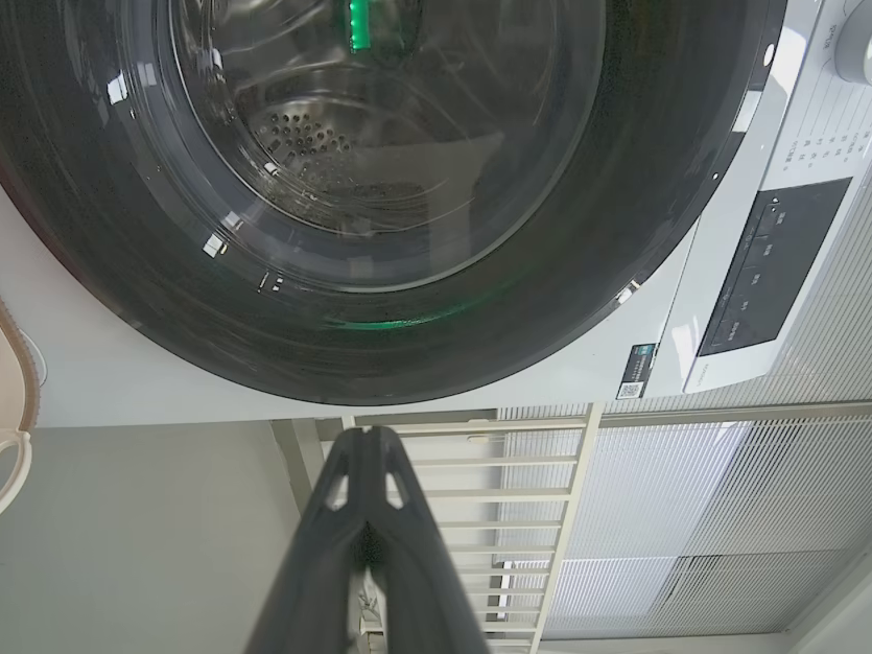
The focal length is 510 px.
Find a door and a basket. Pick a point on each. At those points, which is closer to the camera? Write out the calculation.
Door: at (63, 256), depth ≈ 35.3 cm
Basket: at (1, 340), depth ≈ 42.4 cm
Depths: 35.3 < 42.4
Closer to the camera: door
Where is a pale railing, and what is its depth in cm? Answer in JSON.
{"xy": [565, 515], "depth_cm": 173.6}
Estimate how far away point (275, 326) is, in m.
0.393
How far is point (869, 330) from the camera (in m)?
1.388
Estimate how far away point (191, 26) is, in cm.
33.2
